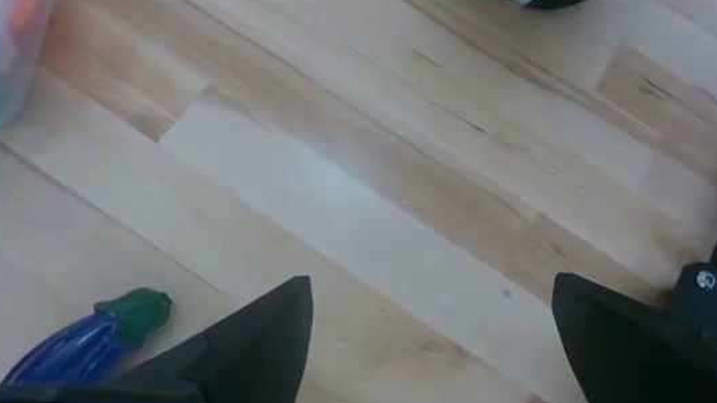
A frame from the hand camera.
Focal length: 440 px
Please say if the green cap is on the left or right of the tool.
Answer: Left.
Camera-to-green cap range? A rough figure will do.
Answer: 197 mm.
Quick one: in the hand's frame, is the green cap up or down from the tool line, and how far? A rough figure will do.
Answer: 53 mm down.
